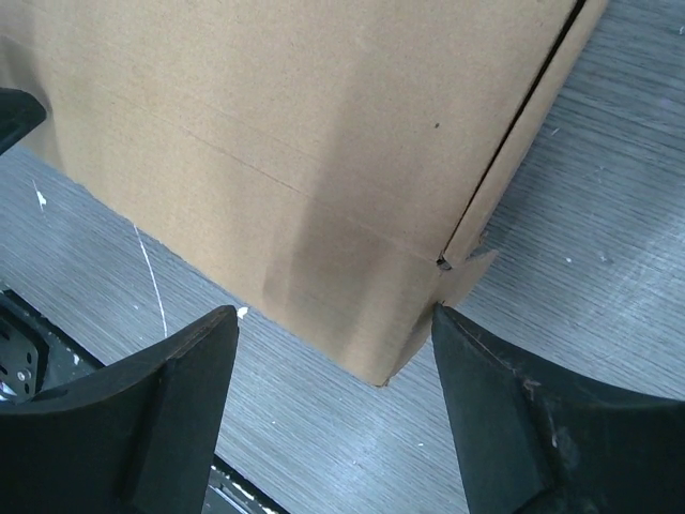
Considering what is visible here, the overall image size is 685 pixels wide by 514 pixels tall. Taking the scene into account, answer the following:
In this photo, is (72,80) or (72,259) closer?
(72,80)

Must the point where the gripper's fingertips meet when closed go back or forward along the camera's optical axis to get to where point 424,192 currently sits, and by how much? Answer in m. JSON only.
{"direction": "back", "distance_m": 0.027}

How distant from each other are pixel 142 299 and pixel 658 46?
0.299 metres

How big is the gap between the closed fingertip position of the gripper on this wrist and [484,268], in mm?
72

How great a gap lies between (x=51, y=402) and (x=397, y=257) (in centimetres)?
9.5

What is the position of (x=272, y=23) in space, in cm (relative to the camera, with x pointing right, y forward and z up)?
(-2.0, 13.1, 7.5)

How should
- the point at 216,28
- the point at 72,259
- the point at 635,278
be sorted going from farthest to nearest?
the point at 72,259, the point at 635,278, the point at 216,28

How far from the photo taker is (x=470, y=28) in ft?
0.353

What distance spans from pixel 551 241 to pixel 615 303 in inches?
1.37

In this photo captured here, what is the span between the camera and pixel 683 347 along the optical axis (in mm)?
160

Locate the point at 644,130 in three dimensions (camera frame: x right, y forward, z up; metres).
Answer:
(0.111, 0.149, 0.047)

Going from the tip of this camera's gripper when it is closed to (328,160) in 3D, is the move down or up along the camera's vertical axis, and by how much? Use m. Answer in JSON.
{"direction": "up", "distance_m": 0.050}

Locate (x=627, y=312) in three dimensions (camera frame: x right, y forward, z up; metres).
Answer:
(0.115, 0.165, -0.020)

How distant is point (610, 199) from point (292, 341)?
0.548 ft

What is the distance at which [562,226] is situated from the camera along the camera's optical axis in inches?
6.61

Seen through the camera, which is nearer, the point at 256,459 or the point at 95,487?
the point at 95,487

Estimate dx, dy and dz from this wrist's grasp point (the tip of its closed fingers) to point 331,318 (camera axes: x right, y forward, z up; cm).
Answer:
(0.0, 0.1, -0.2)

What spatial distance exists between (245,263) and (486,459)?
0.106 meters

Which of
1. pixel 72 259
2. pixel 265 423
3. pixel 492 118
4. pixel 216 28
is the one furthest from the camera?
pixel 72 259

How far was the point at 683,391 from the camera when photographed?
6.44 inches

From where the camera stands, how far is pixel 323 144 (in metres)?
0.133

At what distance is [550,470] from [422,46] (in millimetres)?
104

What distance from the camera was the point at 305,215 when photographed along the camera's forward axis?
14.3 centimetres

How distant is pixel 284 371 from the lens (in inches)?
9.72

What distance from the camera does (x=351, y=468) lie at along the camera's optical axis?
24.3 cm

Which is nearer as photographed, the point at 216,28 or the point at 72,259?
the point at 216,28

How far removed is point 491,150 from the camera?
11.2 centimetres
